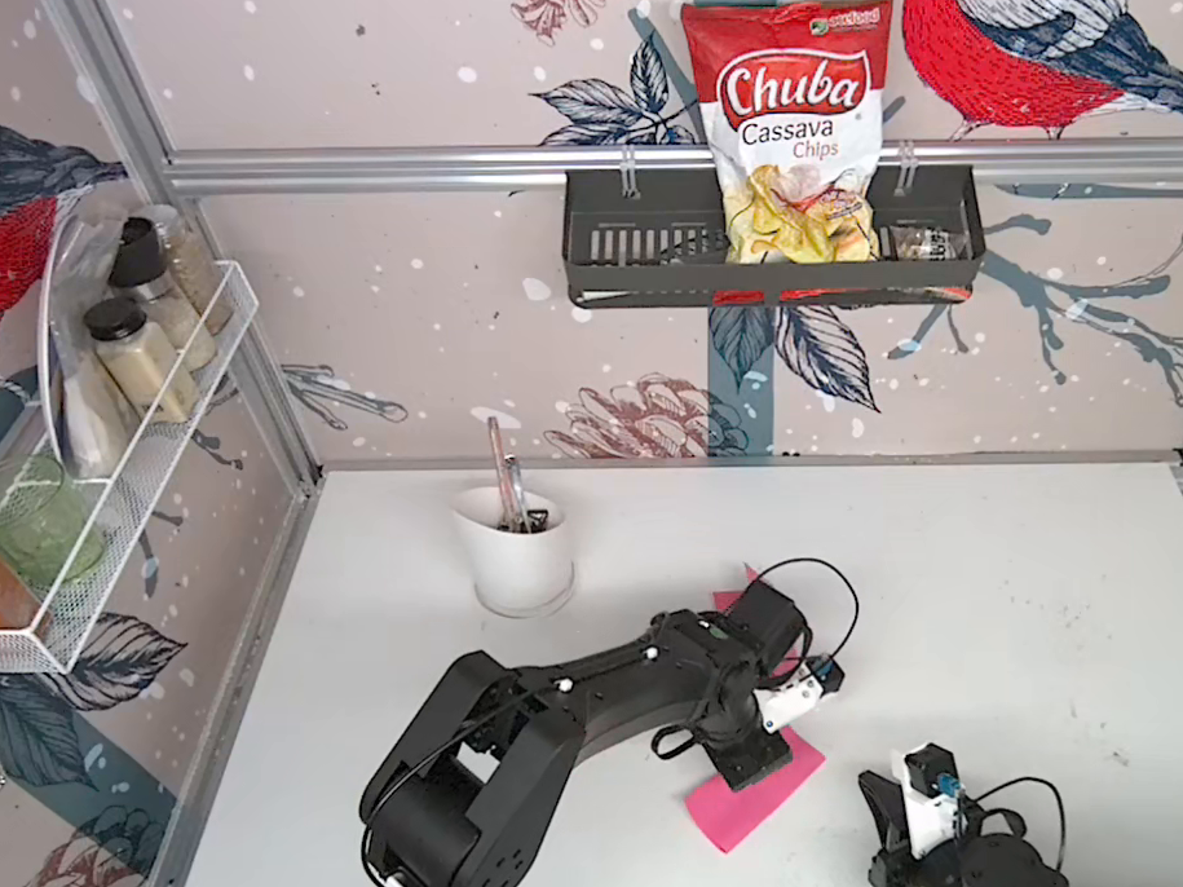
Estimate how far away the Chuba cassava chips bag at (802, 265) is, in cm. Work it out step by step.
Edge pixels: (727, 267), (878, 263)
Actual span ≈ 14.4 cm
Span in the image = √((878 − 727)² + (267 − 263)²) = 151 px
Focal length ≈ 940 px
Distance = focal length × actual span / span in the image = 940 × 14.4 / 151 = 89.6 cm
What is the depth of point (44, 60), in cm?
82.1
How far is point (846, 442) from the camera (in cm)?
126.2
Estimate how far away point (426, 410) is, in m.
1.23
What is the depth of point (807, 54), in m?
0.80
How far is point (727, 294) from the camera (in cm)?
91.6
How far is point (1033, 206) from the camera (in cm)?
103.7
